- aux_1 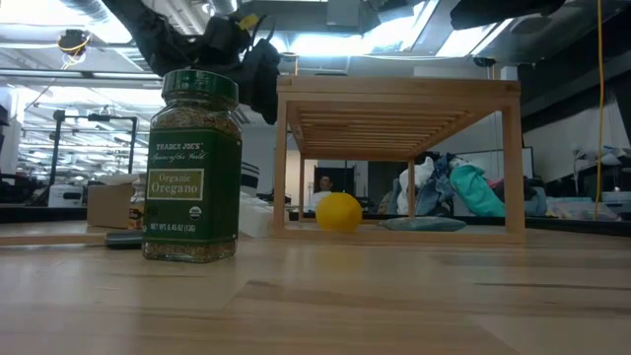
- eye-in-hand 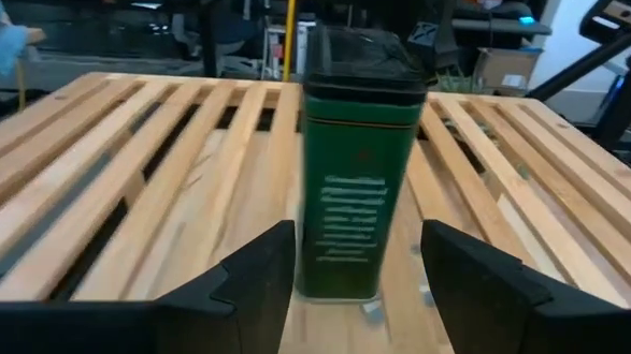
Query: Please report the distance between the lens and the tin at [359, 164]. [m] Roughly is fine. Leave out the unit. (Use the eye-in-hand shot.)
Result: 0.09
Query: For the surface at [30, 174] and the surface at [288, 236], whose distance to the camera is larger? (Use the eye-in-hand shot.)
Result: surface at [30, 174]
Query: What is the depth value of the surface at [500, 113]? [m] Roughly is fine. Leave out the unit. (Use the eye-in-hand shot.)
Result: 0.29
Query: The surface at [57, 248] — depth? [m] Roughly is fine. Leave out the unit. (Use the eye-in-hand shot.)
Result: 0.13
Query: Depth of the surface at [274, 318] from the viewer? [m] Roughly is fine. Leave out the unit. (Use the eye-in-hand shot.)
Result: 0.07
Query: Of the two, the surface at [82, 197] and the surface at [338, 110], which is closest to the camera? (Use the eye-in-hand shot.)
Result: surface at [338, 110]
